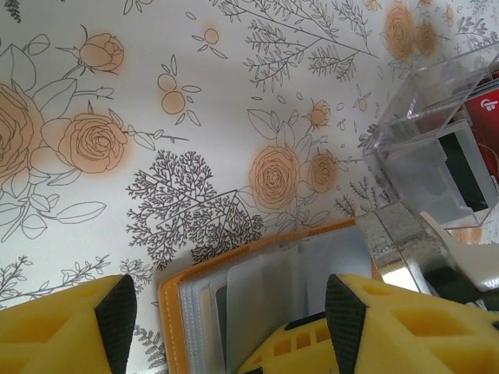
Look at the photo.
Swinging the camera left or right would put the red card at (486,102) farther from the centre of view. Which is it?
Left.
Would a gripper nudging the red card at (486,102) straight to the image's closest side edge push it right or left?
Right.
